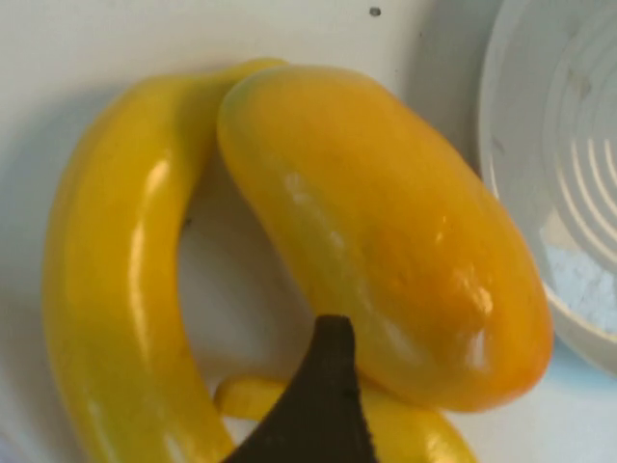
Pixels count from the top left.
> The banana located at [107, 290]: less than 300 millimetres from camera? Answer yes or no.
Yes
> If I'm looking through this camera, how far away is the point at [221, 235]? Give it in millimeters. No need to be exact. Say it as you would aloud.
One hundred ninety-five millimetres
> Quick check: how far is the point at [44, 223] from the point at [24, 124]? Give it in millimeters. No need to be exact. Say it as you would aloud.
Thirty-one millimetres
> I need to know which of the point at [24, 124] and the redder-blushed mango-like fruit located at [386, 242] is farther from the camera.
The point at [24, 124]
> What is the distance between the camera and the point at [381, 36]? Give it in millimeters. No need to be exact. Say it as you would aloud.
Two hundred eleven millimetres
